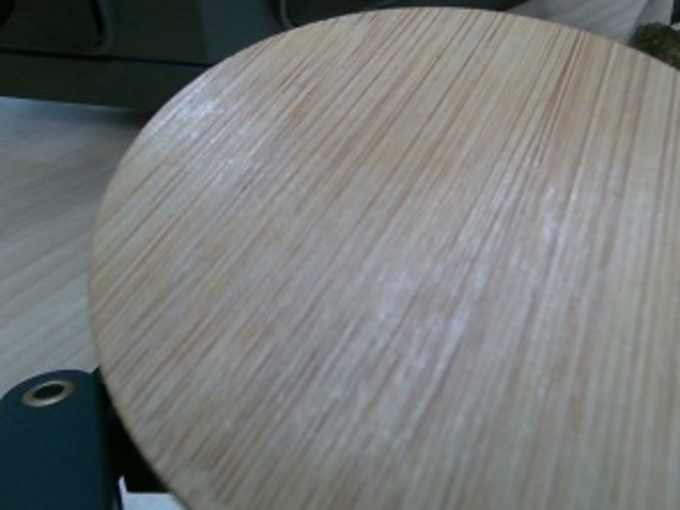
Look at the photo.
Distance of point [577, 14] from the lens (cm)?
The z-distance from the camera to point [577, 14] is 34.9 centimeters.
Distance of point [272, 251] from the lens (cm)?
The z-distance from the camera to point [272, 251] is 7.0 centimeters.
Distance of point [3, 373] from the lens (cm)?
The z-distance from the camera to point [3, 373] is 15.9 centimeters.
Distance of point [31, 205] from the lens (cm)?
The z-distance from the camera to point [31, 205] is 20.1 centimeters.
Distance of point [598, 21] from the lens (cm)?
The z-distance from the camera to point [598, 21] is 34.5 centimeters.
Distance of point [586, 24] from the lens (cm)?
The z-distance from the camera to point [586, 24] is 34.1 centimeters.
What distance separates point [584, 12] from the camera (cm)?
The image puts point [584, 12] at a depth of 35.1 centimeters.
